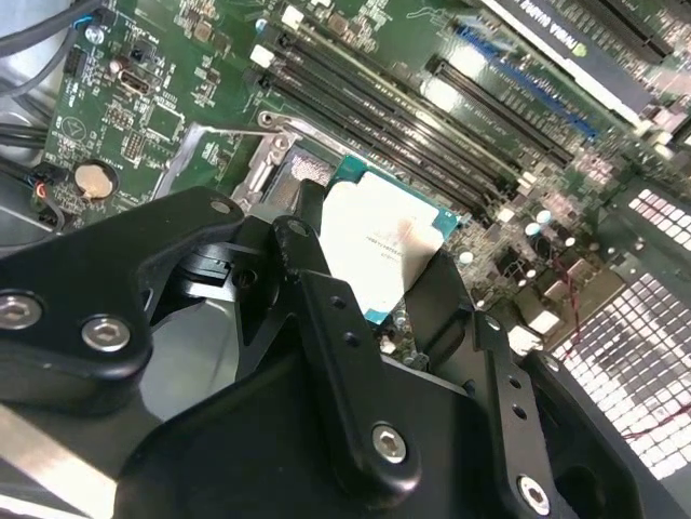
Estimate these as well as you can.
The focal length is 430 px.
foreground pick, point (104, 421) vs point (583, 415): point (104, 421)
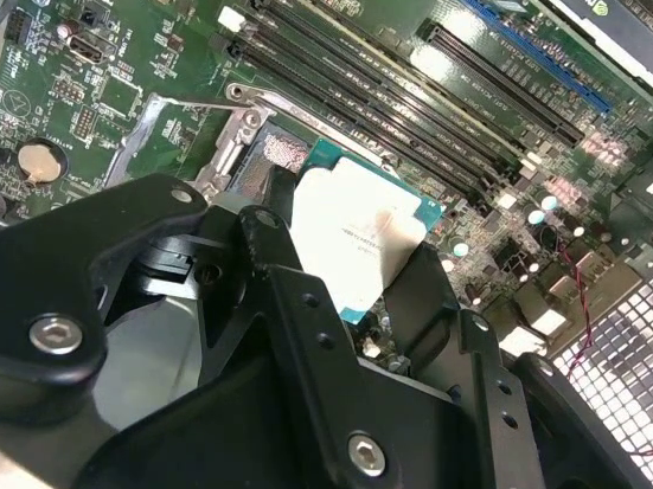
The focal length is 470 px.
foreground pick, point (459, 115) vs point (588, 432): point (588, 432)
